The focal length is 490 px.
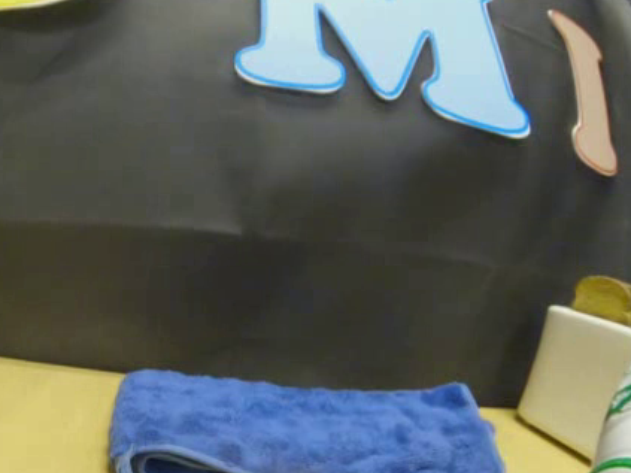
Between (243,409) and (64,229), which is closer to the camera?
(243,409)

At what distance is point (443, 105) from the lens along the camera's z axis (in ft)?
2.023

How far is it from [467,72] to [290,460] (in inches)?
23.50

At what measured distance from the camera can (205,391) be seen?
17.60 inches

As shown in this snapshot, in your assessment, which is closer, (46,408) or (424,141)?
(46,408)

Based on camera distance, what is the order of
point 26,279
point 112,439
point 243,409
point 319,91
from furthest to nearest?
point 319,91 → point 26,279 → point 243,409 → point 112,439

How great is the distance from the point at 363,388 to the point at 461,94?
467 mm

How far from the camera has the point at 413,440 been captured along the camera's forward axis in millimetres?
408

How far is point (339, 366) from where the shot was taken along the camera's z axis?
0.603m

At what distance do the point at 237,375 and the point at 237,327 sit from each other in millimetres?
70

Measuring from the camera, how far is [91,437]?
0.344 metres

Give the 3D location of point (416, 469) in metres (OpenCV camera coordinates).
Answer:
(0.108, 0.215, 0.379)

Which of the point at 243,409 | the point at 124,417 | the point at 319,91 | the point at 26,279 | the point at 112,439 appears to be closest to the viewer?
the point at 112,439

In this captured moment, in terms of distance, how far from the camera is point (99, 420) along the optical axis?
38.4 cm

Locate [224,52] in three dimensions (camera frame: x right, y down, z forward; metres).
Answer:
(-0.087, -0.260, 0.559)

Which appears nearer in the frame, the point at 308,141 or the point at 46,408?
the point at 46,408

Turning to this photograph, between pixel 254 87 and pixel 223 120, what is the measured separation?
0.064 metres

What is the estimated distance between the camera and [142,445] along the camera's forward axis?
11.52 inches

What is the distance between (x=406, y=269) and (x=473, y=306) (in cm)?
12.4

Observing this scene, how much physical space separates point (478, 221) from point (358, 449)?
0.390 m

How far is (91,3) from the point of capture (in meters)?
0.513

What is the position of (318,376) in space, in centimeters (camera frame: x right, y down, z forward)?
(1.0, 19.7, 59.8)

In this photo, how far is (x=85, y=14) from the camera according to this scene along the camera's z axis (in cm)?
51.1
